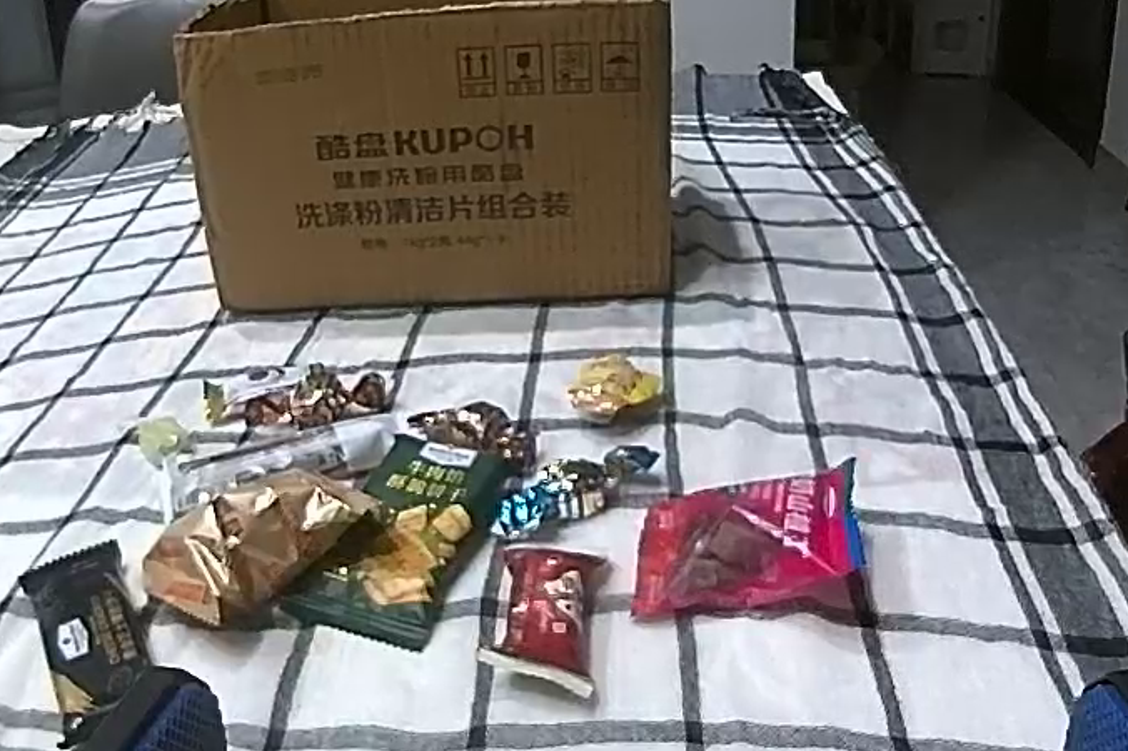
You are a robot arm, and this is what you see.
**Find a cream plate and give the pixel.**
not visible

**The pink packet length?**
3 in

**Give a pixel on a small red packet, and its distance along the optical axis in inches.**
<548, 616>, 12 in

